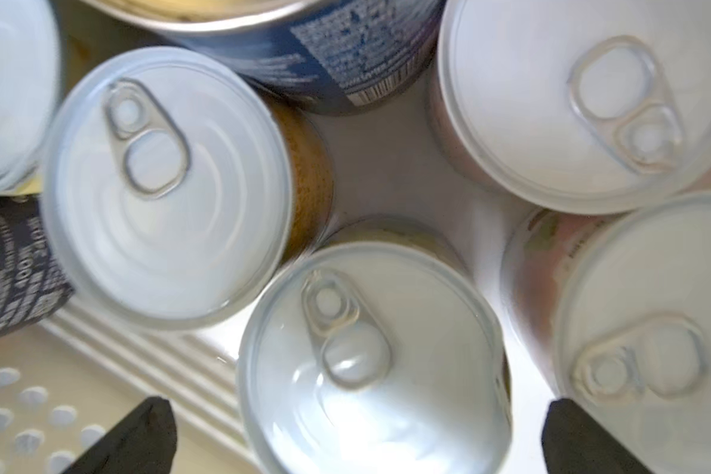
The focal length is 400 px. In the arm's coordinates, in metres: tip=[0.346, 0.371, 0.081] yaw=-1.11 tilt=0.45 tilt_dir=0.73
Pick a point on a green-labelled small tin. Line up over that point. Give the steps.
Green-labelled small tin: pixel (375, 375)
Going straight down, the gripper lands at: (360, 391)
Error right in the picture ≈ 0.004 m
Error up in the picture ≈ 0.004 m
Picture right, in the arm's axes = (cos(yaw), sin(yaw)) = (cos(-1.11), sin(-1.11)) = (0.445, -0.896)
Picture up, in the arm's axes = (-sin(yaw), cos(yaw)) = (0.896, 0.445)
Move = error right · picture right + error up · picture up = 0.004 · (0.445, -0.896) + 0.004 · (0.896, 0.445) = (0.005, -0.002) m
New position = tip + move = (0.346, 0.371) + (0.005, -0.002) = (0.351, 0.369) m
Length of the move = √(0.005² + (-0.002)²) = 0.005 m
Lined up to begin with (within 0.02 m)? 0.005 < 0.02, so yes
